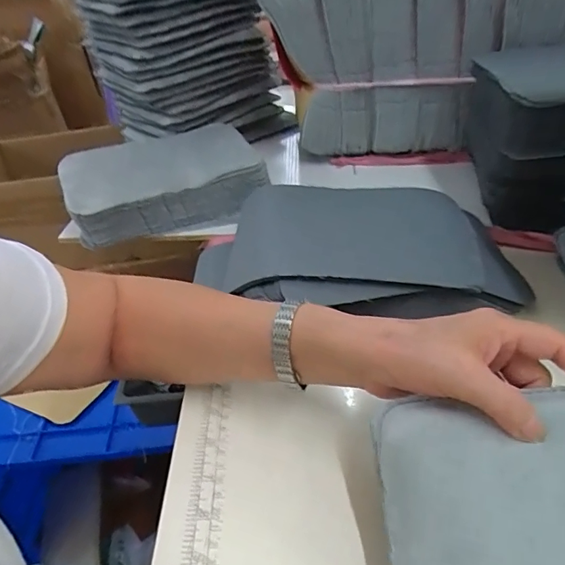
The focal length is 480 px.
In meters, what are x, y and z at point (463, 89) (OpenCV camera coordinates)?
(0.222, -0.237, 0.590)

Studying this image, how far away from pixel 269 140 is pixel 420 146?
0.794 ft

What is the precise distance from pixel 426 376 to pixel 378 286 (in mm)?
136

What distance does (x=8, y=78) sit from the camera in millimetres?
1659

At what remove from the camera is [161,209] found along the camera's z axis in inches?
21.19

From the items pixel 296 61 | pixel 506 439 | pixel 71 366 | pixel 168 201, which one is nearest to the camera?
pixel 506 439

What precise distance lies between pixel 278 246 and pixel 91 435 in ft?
1.274

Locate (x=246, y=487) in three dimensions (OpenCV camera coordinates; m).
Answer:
(-0.024, 0.133, 0.311)

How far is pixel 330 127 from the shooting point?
25.51 inches

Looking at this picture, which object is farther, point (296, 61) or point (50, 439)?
point (50, 439)

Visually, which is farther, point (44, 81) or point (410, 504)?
point (44, 81)

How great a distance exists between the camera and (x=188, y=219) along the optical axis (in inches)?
22.06

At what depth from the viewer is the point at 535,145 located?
0.452 metres

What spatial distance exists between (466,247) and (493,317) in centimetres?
28.5

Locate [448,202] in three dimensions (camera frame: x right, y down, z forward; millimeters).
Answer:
(176, -85, 509)

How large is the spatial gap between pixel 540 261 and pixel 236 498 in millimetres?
386

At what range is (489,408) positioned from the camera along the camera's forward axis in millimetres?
253

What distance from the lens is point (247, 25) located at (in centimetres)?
67.6

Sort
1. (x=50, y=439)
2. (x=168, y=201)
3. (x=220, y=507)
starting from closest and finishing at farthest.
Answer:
1. (x=220, y=507)
2. (x=168, y=201)
3. (x=50, y=439)

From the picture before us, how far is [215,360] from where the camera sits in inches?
12.96

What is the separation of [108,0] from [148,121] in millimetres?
162

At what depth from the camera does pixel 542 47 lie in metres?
0.542

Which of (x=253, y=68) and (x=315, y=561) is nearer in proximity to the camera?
(x=315, y=561)
